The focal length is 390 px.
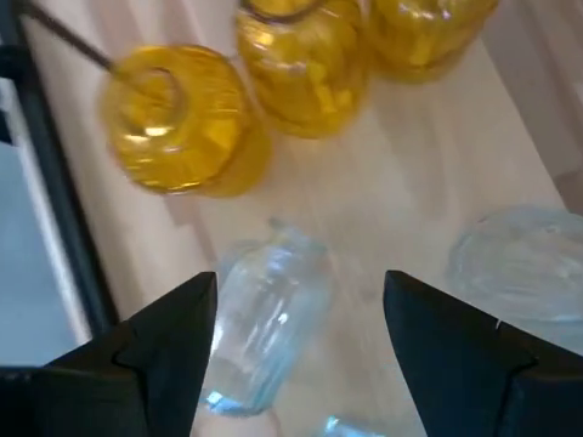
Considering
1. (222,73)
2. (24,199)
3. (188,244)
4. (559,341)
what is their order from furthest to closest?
(24,199)
(188,244)
(559,341)
(222,73)

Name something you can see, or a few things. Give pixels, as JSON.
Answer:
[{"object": "clear bottle", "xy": [265, 318]}]

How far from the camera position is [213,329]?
9.9 centimetres

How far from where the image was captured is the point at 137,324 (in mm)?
70

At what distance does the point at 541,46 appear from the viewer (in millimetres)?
271

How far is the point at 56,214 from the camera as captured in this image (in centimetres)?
30.9

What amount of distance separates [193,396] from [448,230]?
0.616ft

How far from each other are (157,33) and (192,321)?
308 mm

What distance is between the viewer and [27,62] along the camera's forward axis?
320mm

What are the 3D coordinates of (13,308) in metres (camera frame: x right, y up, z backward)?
(-0.955, -0.312, -1.288)

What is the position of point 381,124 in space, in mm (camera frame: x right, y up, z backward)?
(54, 56, -240)

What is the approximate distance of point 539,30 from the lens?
0.271 meters

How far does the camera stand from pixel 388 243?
0.236 meters

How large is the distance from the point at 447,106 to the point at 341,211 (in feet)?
0.284

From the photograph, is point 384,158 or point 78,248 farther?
point 78,248

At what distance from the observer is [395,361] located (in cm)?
23.2

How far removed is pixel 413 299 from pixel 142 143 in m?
0.127

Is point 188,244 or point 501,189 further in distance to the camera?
point 188,244
